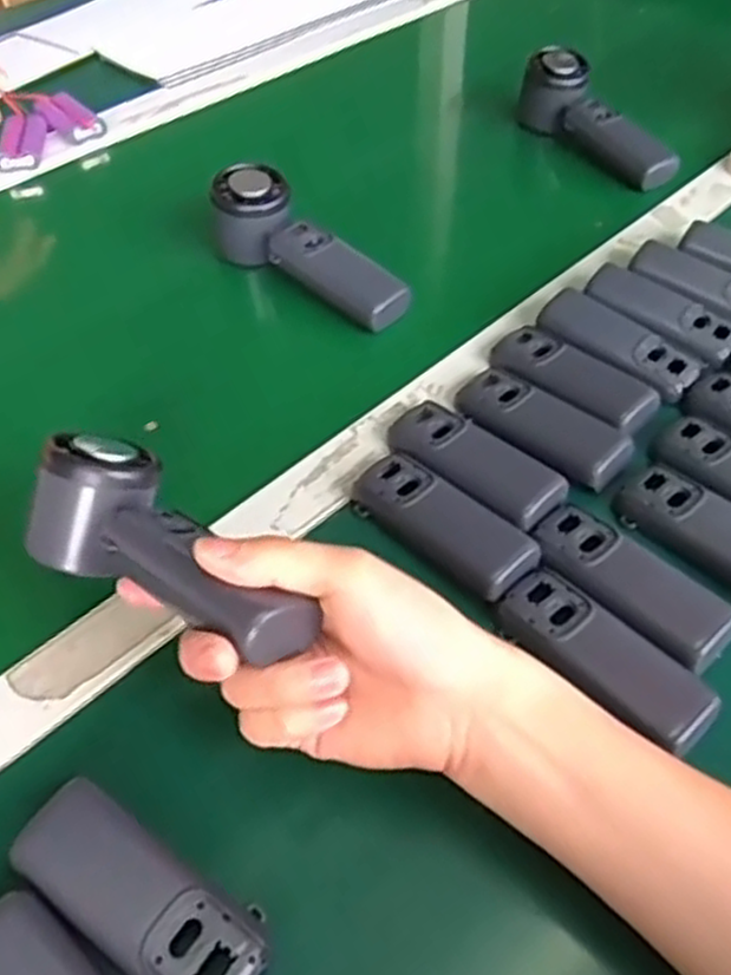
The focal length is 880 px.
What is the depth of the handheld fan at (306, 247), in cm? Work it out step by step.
Edge pixels: (213, 178), (382, 330)
Actual size: about 15.7 cm
Size in pixels = sqrt((382 - 213)^2 + (330 - 178)^2) = 227 px
Depth = focal length * actual size / size in pixels = 880 * 15.7 / 227 = 60.9 cm
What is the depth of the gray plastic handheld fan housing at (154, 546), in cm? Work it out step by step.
Edge pixels: (36, 478), (321, 617)
Actual size: about 13.7 cm
Size in pixels = sqrt((321 - 36)^2 + (617 - 478)^2) = 317 px
Depth = focal length * actual size / size in pixels = 880 * 13.7 / 317 = 38.0 cm
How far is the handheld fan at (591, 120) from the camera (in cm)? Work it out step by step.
Edge pixels: (523, 76), (680, 165)
Actual size: about 15.5 cm
Size in pixels = sqrt((680 - 523)^2 + (165 - 76)^2) = 180 px
Depth = focal length * actual size / size in pixels = 880 * 15.5 / 180 = 75.8 cm
